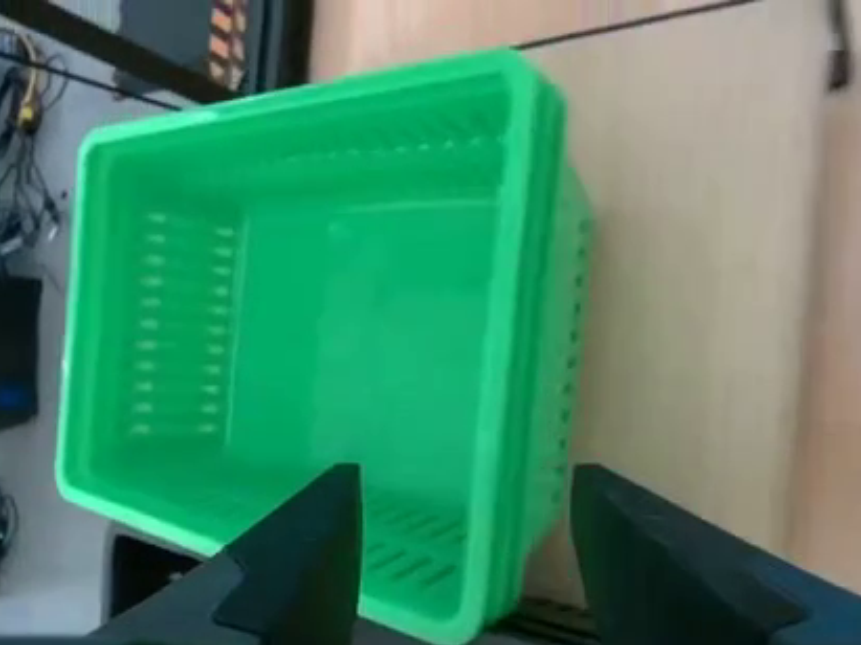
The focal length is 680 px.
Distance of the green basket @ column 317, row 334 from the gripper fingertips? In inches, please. Close to 6.0 in.
